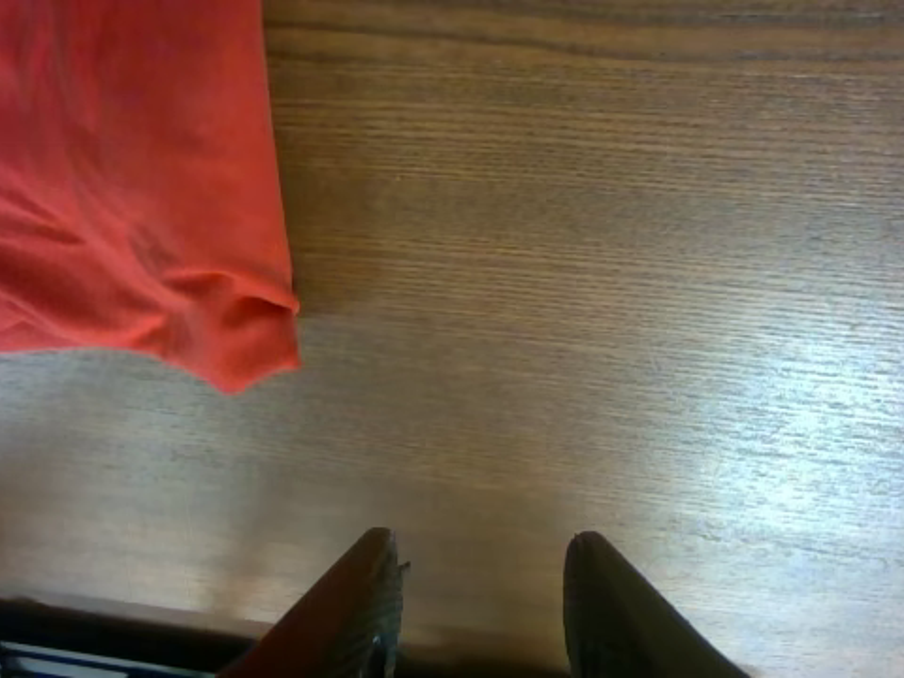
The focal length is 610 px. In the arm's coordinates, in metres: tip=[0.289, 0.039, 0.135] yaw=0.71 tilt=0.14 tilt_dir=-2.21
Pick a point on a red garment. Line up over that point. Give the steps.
Red garment: pixel (85, 225)
Spot straight below the gripper: (535, 257)
Gap right in the image ≈ -0.167 m
Gap up in the image ≈ 0.011 m
Image right, in the arm's axes = (cos(yaw), sin(yaw)) = (cos(0.71), sin(0.71)) = (0.758, 0.652)
Image up, in the arm's axes = (-sin(yaw), cos(yaw)) = (-0.652, 0.758)
Move = gap right × image right + gap up × image up = -0.167 × (0.758, 0.652) + 0.011 × (-0.652, 0.758) = (-0.134, -0.101) m
Goal = tip + move = (0.289, 0.039) + (-0.134, -0.101) = (0.155, -0.062) m
Length of the move = √((-0.134)² + (-0.101)²) = 0.168 m
Already lined up (within 0.02 m)? 0.168 ≥ 0.02, so no
